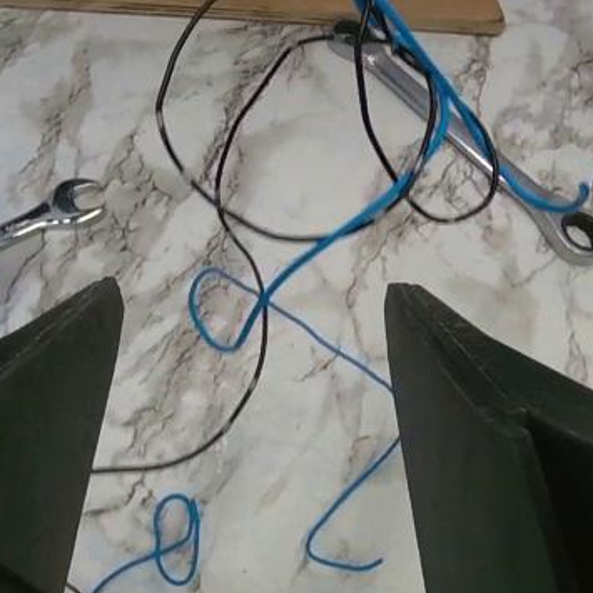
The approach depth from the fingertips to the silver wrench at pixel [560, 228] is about 16.0 centimetres.
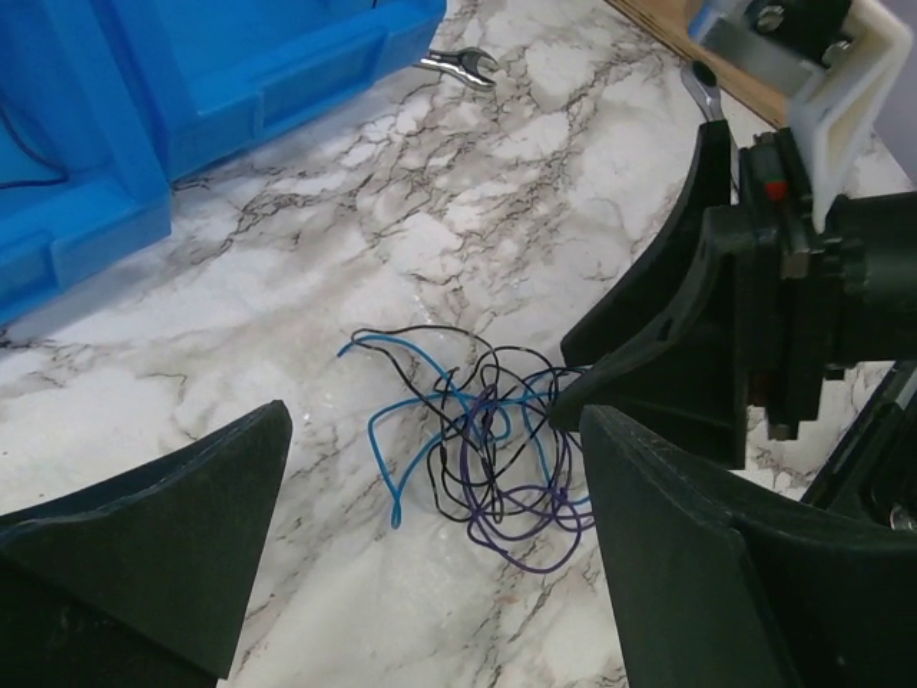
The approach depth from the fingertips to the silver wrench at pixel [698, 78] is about 37.7 centimetres.
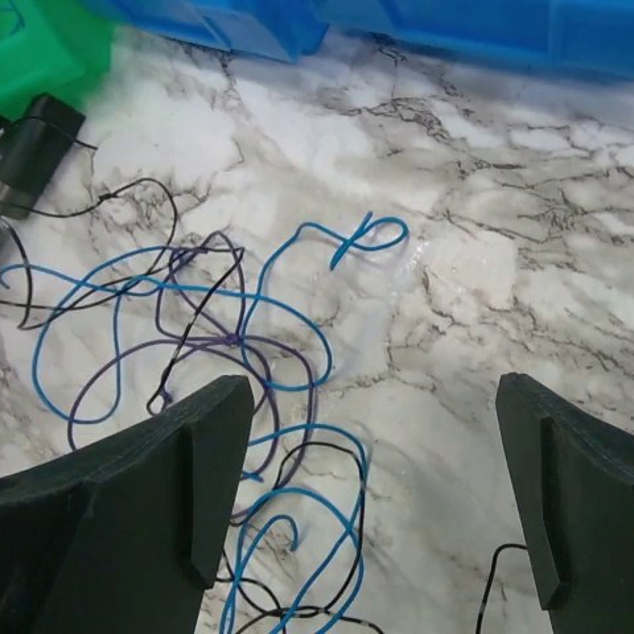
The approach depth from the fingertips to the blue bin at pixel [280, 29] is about 15.5 centimetres.
